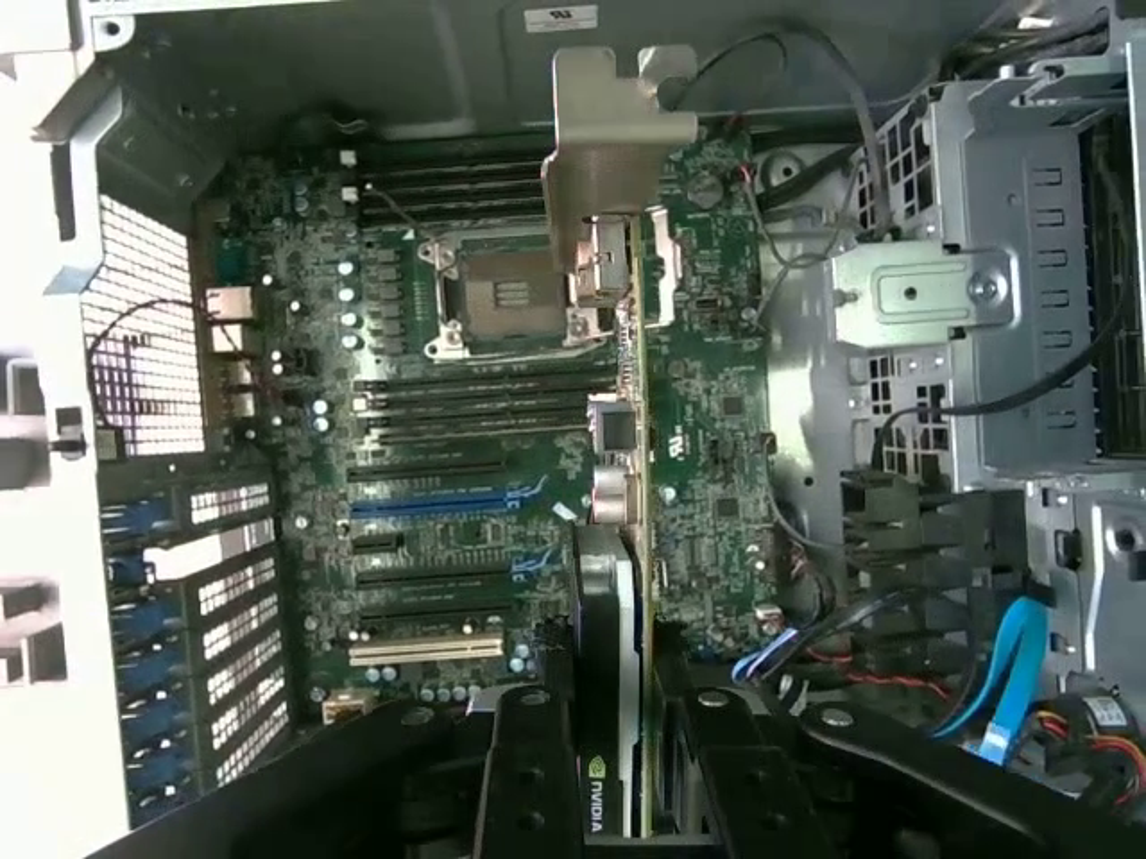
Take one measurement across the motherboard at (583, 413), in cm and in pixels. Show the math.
True span ≈ 29.2 cm
Edges: (258, 442), (765, 397)
Span in pixels = √((765 − 258)² + (442 − 397)²) = 509 px
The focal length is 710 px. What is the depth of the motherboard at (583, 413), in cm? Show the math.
Depth = focal length × true span ÷ span in pixels = 710 × 29.2 ÷ 509 = 40.7 cm
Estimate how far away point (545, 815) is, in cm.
7.5
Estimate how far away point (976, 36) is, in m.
0.33
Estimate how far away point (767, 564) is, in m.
0.41
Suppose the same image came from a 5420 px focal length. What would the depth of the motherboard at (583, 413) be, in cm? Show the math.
Depth = focal length × true span ÷ span in pixels = 5420 × 29.2 ÷ 509 = 310.9 cm
